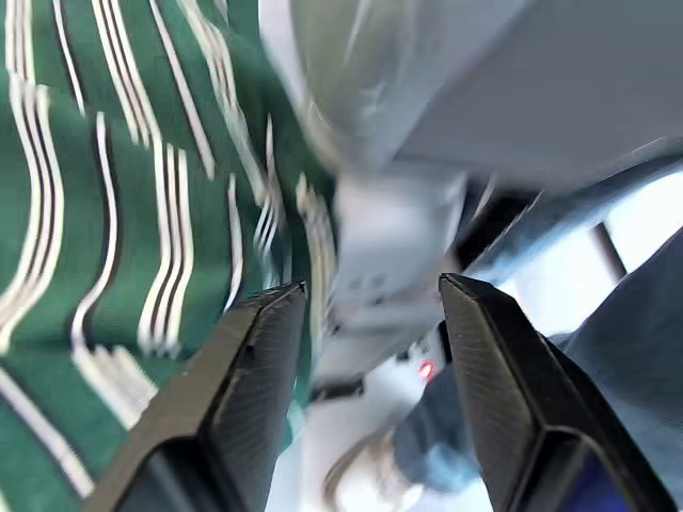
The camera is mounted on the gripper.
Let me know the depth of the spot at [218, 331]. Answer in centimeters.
That's 6.9cm.
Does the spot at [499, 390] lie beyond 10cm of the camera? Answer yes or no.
No
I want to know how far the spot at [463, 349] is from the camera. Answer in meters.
The spot at [463, 349] sits about 0.082m away.
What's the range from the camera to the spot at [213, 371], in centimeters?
Close to 6.1cm.
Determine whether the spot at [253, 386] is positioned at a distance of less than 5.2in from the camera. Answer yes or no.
Yes
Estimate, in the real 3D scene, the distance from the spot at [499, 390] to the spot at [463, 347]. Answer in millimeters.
Roughly 20mm in a straight line.
